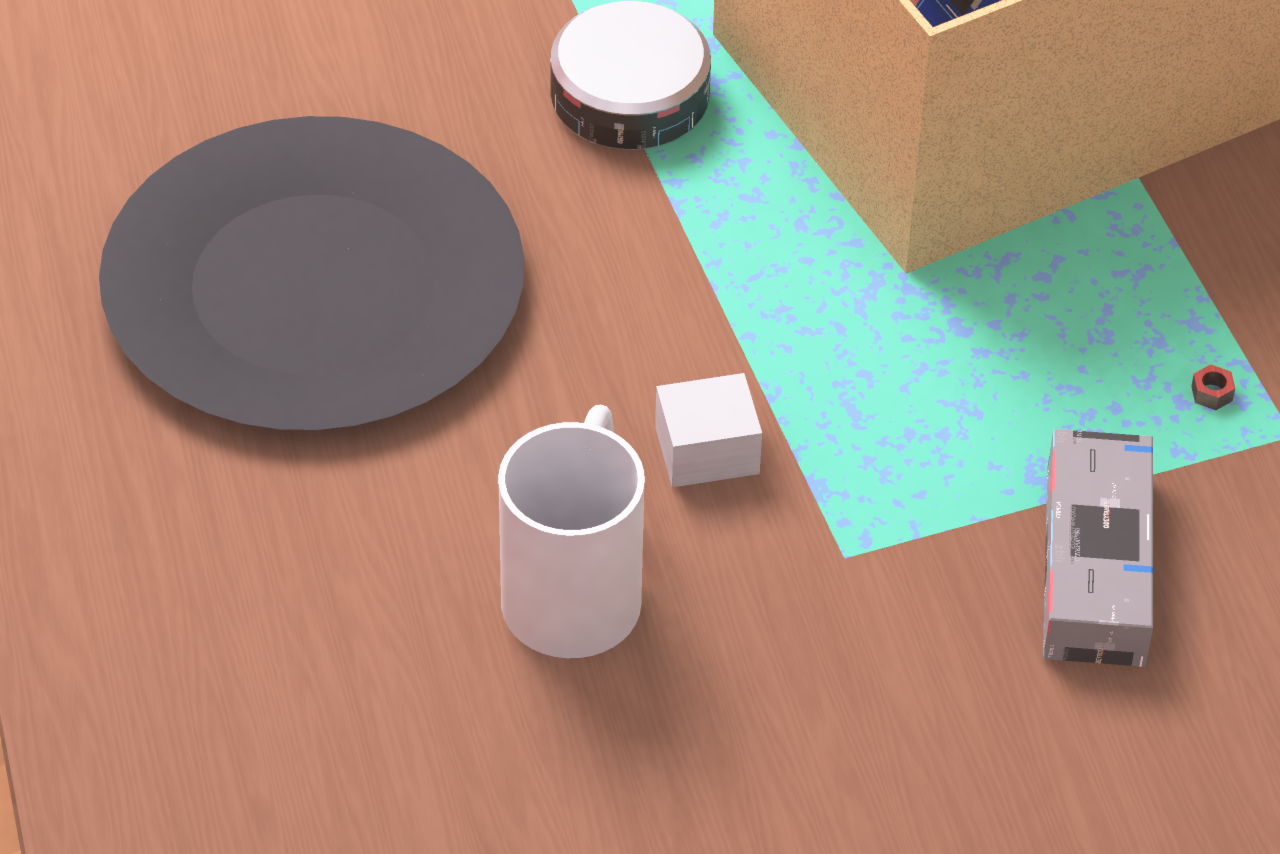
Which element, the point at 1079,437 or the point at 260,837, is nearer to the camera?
the point at 260,837

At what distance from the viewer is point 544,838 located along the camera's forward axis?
176.6cm

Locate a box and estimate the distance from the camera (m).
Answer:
(1099, 548), 1.839 m

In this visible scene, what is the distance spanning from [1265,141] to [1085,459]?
0.276m

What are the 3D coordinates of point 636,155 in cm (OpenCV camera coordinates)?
(-0.2, -14.4, 204.5)

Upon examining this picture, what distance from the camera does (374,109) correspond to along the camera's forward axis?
2.064 meters

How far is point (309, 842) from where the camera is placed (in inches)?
69.41

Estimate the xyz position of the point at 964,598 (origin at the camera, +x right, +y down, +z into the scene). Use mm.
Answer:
(156, 82, 1859)

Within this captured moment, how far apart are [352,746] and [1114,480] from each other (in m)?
0.389

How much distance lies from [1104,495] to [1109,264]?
0.184 m

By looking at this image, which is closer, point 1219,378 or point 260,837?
point 260,837

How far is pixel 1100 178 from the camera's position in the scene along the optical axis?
6.637 ft

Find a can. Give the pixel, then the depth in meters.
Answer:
(630, 75), 2.034 meters

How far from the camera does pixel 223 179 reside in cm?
201.4

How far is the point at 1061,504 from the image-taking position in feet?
6.088

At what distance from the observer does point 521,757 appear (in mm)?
1795

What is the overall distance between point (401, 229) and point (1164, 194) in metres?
0.401

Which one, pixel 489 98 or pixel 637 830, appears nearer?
pixel 637 830

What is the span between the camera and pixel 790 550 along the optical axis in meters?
1.876
